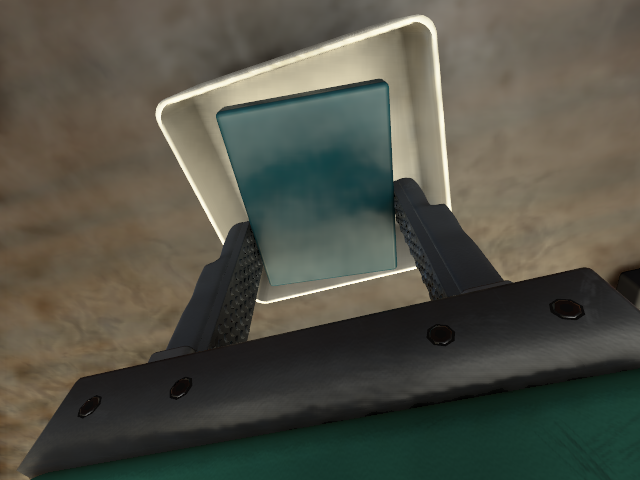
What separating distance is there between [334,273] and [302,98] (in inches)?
3.06

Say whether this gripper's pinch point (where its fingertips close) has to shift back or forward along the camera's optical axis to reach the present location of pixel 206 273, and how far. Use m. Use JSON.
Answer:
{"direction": "back", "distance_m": 0.031}

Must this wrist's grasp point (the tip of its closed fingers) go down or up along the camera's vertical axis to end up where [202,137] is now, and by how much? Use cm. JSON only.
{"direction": "up", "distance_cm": 5.6}

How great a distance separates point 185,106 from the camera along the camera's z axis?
19.4 cm

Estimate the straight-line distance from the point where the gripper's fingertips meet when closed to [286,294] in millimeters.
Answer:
94

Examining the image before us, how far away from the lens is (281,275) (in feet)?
0.507

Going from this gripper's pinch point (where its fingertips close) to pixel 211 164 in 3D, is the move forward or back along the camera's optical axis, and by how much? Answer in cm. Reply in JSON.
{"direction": "forward", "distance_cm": 5.9}

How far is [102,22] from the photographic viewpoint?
0.191 m

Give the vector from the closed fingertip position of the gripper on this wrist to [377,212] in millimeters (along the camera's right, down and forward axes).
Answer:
(22, -2, -15)

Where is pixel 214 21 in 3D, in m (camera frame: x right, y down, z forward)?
(-0.062, -0.128, 0.192)

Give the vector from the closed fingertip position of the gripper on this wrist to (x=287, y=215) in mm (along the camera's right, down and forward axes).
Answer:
(-15, -1, -15)

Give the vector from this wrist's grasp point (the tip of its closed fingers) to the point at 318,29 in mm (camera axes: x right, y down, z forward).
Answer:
(-3, -116, 43)

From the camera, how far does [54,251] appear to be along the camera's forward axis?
27.5 cm

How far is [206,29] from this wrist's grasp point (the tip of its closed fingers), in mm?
141

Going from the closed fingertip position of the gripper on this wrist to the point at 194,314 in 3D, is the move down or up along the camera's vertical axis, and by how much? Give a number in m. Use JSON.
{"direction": "down", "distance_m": 0.033}

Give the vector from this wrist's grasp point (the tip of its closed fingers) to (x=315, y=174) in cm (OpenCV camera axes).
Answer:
(-0.4, -1.6, -2.5)

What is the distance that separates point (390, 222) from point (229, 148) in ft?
0.235

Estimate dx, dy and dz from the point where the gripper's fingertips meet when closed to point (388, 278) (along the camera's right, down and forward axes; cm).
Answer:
(6.0, 4.4, 14.5)

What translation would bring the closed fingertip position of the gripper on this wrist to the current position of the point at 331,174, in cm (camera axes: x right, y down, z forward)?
(0.3, -1.6, -2.5)

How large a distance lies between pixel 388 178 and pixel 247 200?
57mm
